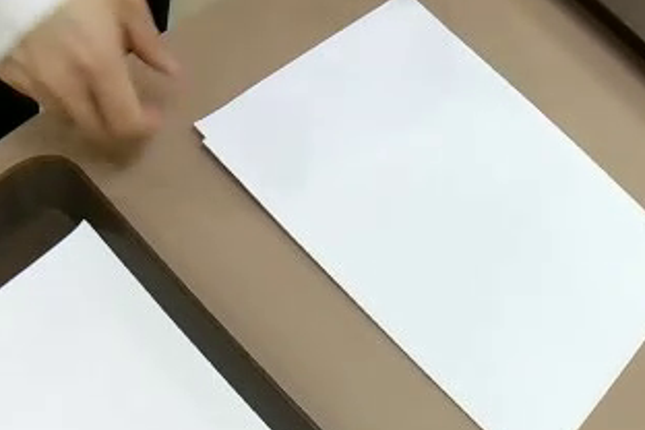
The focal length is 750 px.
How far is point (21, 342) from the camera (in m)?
0.385
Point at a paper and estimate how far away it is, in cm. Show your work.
Location: (420, 178)
Edges: (296, 60), (618, 372)
Span in the image = √((618 - 296)² + (372 - 60)²) = 448 px
True span ≈ 30.7 cm
Distance = focal length × true span / span in the image = 750 × 30.7 / 448 = 51.4 cm
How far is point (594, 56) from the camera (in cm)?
58.8
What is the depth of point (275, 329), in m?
0.431
